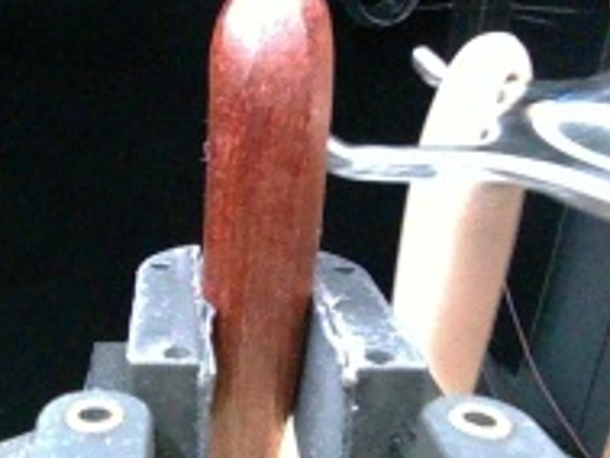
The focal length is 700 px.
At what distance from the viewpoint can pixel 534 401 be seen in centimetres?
156.4

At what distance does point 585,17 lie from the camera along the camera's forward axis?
1.294 meters

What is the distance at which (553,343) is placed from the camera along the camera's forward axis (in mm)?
1495

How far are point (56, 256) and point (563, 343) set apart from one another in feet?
3.263

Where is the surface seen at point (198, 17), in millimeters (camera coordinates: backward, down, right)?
(-1093, -330, -168)

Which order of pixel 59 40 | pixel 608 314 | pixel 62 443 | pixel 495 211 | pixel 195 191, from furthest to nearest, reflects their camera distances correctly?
pixel 608 314 → pixel 195 191 → pixel 59 40 → pixel 495 211 → pixel 62 443

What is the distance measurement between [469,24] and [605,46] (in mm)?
219

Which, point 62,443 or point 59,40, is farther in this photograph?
point 59,40

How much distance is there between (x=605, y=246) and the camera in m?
1.370

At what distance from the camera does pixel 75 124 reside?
3.396ft

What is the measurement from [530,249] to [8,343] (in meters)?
1.012

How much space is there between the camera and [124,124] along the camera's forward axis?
1083 mm

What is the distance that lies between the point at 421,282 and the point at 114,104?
3.247 ft

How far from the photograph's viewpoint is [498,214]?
142 mm

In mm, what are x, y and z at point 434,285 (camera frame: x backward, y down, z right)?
(-147, 11, 25)

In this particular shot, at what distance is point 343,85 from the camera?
134.0 centimetres

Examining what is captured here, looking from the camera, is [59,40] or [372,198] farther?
[372,198]

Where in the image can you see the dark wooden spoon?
(269, 188)
